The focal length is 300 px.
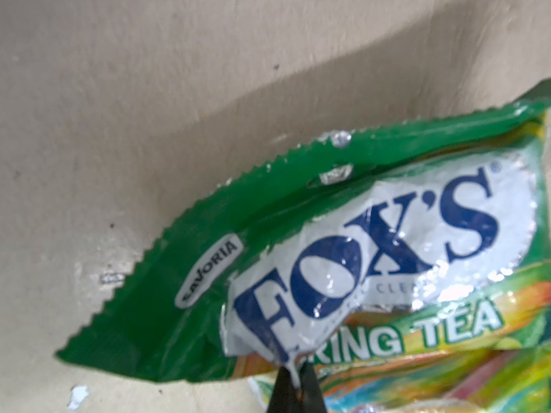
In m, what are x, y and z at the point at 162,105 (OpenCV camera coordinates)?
(-0.029, -0.025, 0.081)

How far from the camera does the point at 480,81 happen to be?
3.93 inches

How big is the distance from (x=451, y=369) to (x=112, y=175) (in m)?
0.113

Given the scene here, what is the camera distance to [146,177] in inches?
3.43

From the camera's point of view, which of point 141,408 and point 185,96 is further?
point 141,408

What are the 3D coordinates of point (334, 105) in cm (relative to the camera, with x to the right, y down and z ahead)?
(1.8, -2.9, 9.1)

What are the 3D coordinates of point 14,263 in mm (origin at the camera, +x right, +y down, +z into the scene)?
(-73, 15, 89)

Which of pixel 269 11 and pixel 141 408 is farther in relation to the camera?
pixel 141 408

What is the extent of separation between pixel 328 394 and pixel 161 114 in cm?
8.7

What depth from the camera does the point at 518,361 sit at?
0.282ft

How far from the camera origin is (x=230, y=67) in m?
0.081

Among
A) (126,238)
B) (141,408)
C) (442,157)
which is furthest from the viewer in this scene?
(141,408)

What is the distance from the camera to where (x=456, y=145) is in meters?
0.072

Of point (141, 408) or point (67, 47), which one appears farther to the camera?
point (141, 408)

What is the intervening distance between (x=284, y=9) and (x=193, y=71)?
28 millimetres

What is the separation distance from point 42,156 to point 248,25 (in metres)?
0.061

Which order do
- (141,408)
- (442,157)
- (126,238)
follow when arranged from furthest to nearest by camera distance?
(141,408)
(126,238)
(442,157)

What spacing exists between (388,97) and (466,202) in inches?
1.71

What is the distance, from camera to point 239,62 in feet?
0.266

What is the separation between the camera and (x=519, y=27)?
9.6 cm

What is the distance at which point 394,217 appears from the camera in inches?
2.76

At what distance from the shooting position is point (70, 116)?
0.079 meters
